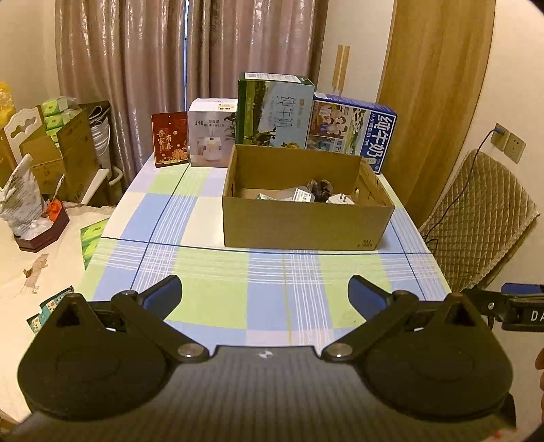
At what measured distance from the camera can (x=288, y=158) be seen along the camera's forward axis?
62.3cm

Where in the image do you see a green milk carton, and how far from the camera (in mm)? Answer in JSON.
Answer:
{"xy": [274, 111], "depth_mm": 649}

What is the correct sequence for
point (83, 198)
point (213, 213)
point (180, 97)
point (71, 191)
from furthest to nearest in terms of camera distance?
point (180, 97) > point (83, 198) > point (71, 191) > point (213, 213)

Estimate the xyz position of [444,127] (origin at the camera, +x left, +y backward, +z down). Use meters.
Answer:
(-0.734, -0.804, -0.363)

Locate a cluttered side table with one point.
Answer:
(31, 258)

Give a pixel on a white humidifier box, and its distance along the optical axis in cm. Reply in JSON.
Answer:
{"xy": [213, 133], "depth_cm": 68.2}

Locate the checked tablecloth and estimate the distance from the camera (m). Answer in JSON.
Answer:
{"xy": [211, 272], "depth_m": 0.474}

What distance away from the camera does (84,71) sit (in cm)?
124.2

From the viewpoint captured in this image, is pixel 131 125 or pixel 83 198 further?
pixel 131 125

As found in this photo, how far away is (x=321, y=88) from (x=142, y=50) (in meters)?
1.141

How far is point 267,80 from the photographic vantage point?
0.595 m

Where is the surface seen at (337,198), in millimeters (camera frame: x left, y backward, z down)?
(-183, -634, -46)

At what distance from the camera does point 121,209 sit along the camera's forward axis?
22.69 inches

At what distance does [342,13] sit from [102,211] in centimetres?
146.3

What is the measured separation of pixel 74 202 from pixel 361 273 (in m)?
1.288

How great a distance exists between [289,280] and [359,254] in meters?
0.180

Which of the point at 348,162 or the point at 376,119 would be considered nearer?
the point at 348,162

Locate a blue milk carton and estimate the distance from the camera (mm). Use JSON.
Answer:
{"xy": [352, 131], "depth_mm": 727}

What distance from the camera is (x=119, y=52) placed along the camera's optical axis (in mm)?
1157

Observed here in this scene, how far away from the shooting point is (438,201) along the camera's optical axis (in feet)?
3.396

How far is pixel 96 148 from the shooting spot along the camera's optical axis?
1.291 metres

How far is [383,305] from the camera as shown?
93mm

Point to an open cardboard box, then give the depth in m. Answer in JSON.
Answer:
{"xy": [303, 224], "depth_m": 0.484}
